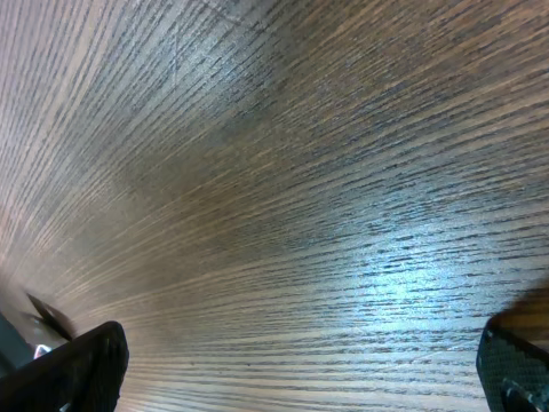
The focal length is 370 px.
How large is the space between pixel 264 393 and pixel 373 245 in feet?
0.405

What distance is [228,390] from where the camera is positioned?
21.1 centimetres

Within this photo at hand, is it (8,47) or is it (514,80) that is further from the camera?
(8,47)

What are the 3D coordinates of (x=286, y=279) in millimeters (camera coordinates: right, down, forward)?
(4, 25, 129)

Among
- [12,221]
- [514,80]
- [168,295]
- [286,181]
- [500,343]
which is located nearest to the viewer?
[514,80]

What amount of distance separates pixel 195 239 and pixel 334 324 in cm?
6.3

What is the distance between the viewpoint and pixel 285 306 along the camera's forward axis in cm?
13.6

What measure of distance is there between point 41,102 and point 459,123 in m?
0.169

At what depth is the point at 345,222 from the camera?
3.94 inches

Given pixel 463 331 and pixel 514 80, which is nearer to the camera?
pixel 514 80

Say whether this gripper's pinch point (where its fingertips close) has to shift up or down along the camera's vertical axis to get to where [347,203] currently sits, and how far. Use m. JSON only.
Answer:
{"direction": "up", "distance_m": 0.035}

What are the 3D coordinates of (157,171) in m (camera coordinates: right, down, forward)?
(-0.043, -0.013, 0.141)

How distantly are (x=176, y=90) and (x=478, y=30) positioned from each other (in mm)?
83

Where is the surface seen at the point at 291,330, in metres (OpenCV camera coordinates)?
(0.007, 0.048, 0.143)

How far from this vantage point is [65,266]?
0.264m

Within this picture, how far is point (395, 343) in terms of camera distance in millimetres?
112

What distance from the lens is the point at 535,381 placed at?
0.227 ft

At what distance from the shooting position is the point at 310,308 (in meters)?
0.128

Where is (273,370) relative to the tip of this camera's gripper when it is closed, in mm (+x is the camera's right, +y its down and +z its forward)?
(-8, 39, 72)

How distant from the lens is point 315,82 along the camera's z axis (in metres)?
0.085

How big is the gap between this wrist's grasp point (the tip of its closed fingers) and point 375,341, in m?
0.035

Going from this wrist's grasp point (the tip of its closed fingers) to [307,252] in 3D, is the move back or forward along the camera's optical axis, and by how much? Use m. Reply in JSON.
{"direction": "forward", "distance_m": 0.021}

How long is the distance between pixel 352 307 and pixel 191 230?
0.227ft

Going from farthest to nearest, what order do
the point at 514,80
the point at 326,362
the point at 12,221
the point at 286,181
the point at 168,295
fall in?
the point at 12,221, the point at 168,295, the point at 326,362, the point at 286,181, the point at 514,80

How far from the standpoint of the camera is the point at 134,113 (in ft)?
0.431

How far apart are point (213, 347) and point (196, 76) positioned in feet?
0.456

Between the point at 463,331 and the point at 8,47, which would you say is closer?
the point at 463,331
